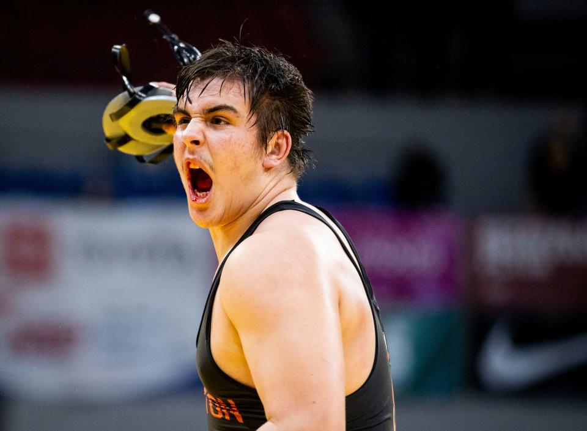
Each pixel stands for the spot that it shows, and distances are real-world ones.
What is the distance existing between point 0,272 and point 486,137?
912 centimetres

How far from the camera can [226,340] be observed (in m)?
3.91

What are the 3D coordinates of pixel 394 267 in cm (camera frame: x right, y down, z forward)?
(91, 47, 1491)

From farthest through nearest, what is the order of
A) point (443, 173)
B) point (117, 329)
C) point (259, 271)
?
1. point (443, 173)
2. point (117, 329)
3. point (259, 271)

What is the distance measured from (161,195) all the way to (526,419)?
18.0 feet

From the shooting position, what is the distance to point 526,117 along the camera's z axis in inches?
838

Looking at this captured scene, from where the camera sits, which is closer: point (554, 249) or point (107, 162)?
point (554, 249)

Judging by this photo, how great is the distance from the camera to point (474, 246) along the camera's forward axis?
15078 mm

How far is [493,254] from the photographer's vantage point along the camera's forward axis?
15.1 m

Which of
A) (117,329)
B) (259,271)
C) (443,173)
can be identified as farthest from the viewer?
(443,173)

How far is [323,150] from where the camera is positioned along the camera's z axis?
21.2 meters

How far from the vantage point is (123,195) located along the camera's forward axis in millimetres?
15797

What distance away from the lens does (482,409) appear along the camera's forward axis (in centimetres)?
1475

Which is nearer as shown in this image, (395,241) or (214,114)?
(214,114)

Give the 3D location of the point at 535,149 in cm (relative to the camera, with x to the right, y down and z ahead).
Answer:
(288, -79, 1966)

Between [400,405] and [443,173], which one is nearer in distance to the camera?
[400,405]

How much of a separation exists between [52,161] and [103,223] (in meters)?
5.83

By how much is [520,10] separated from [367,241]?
376 inches

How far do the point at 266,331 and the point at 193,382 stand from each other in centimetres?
1077

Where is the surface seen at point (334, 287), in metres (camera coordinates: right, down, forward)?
(0.09, 0.17, 3.80)

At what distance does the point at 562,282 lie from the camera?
15031 mm

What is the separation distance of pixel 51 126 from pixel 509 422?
26.5 ft

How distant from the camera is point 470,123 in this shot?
2134cm
